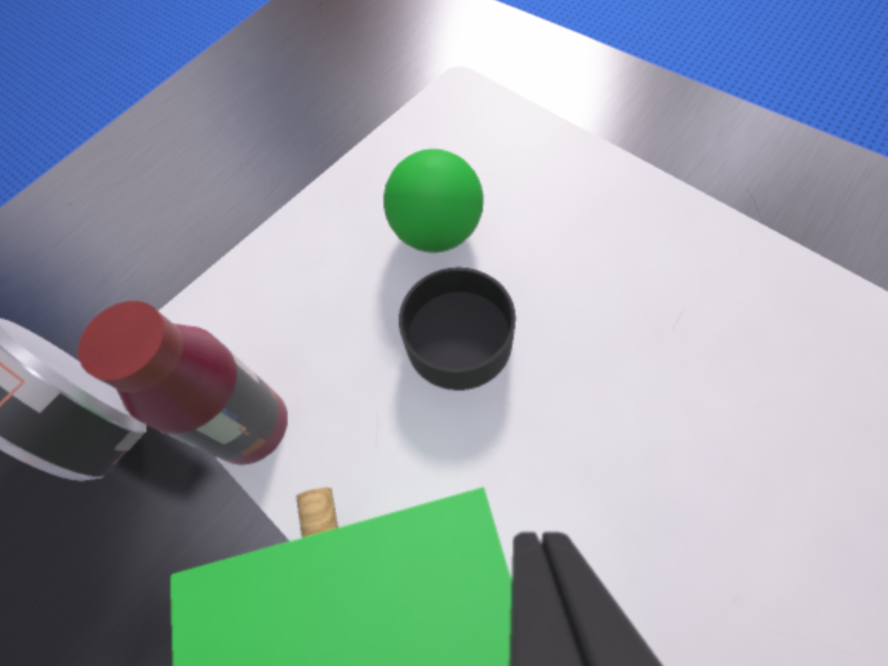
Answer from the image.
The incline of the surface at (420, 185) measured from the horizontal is 23°.
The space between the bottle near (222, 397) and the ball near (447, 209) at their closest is 10.5cm.
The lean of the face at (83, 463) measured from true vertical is 4°.
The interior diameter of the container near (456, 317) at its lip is 5.5cm.
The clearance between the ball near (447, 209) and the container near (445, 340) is 1.6cm.
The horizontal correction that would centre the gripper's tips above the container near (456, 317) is 11.3cm.
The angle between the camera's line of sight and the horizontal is 64°.
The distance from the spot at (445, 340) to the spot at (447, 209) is 6.9cm.
